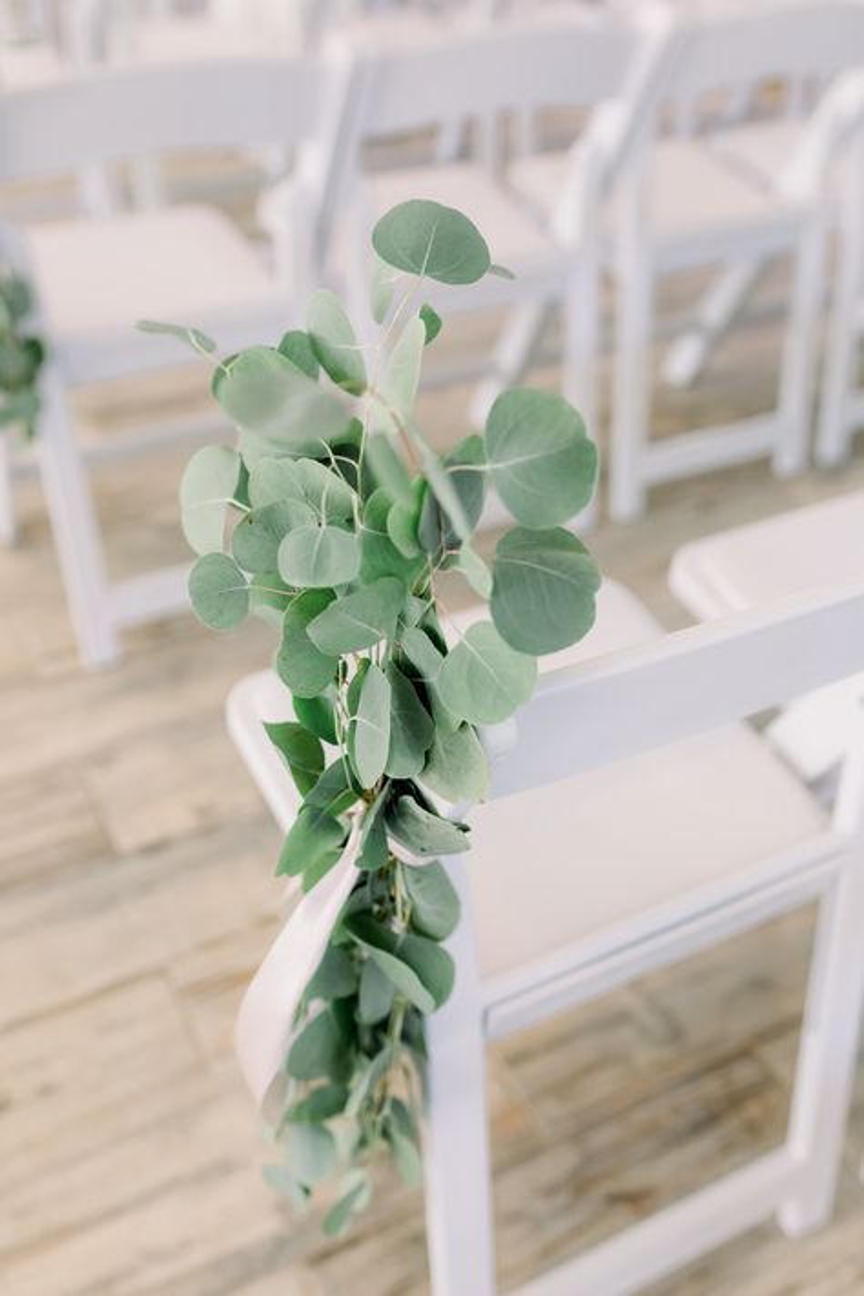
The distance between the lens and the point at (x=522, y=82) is 2.457 metres.
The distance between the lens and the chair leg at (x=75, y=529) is 2.573 metres.
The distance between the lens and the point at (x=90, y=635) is 2.645 metres.
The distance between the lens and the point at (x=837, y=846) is 1.746 metres.
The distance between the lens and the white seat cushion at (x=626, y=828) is 1.795 metres.
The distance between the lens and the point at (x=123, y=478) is 3.059 metres.
